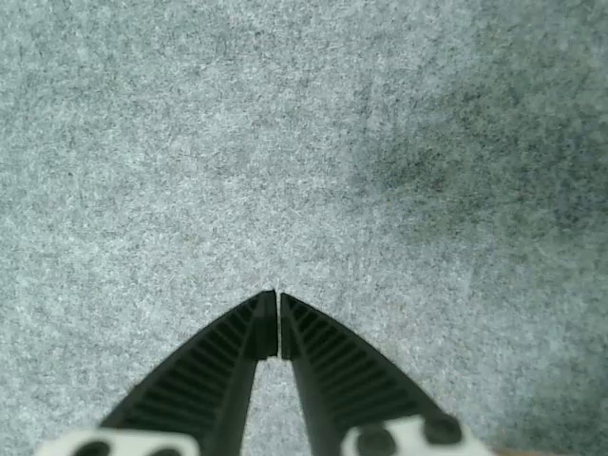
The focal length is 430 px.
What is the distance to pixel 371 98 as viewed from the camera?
15.6cm

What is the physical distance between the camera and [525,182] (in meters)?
0.16

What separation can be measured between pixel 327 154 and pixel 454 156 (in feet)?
0.15

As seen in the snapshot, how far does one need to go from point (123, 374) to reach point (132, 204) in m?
0.08

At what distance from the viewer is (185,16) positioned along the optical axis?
15.8 cm

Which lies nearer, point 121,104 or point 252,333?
point 252,333

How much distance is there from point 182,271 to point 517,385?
5.76 inches

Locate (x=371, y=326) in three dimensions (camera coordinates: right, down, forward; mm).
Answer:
(31, 42, 178)

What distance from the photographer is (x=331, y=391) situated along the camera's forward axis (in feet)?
0.29

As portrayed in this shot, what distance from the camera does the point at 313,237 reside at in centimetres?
17.4

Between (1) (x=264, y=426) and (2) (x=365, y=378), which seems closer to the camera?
(2) (x=365, y=378)

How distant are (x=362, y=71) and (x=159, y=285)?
0.12 m

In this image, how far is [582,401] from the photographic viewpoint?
7.00 inches

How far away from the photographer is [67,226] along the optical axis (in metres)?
0.19

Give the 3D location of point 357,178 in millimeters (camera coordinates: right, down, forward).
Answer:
(23, -17, 164)

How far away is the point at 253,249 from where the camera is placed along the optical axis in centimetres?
18.0

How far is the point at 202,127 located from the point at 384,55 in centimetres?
7.2

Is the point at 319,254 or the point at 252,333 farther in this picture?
the point at 319,254

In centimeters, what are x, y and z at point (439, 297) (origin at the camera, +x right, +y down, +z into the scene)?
(5.6, 2.9, 17.0)

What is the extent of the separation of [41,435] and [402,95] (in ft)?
0.77

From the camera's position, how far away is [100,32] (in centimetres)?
16.5
